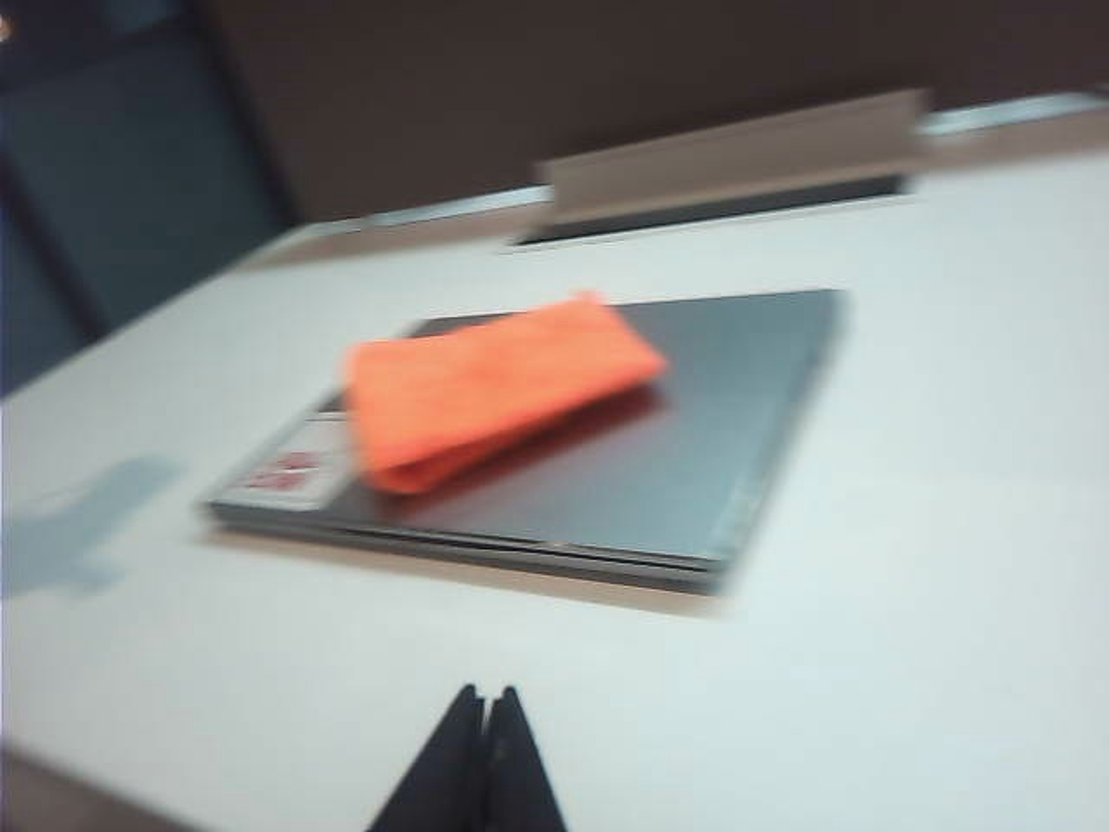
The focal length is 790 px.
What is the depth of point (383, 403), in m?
0.437
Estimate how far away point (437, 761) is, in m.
0.083
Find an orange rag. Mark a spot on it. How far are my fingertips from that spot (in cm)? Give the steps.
Where the fingertips would meet: at (490, 720), depth ≈ 9.6 cm
Orange rag: at (437, 403), depth ≈ 42.8 cm
Forward = object depth - fingertip depth = 42.8 - 9.6 = 33.2 cm
Right of the fingertips ≈ -6.0 cm
Down from the fingertips ≈ -4.3 cm
Total distance = sqrt(forward^2 + right^2 + down^2) = sqrt(33.2^2 + (-6.0)^2 + (-4.3)^2) = 34.0 cm
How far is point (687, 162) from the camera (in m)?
0.756
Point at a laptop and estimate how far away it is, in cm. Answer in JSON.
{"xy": [645, 489], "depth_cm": 34.6}
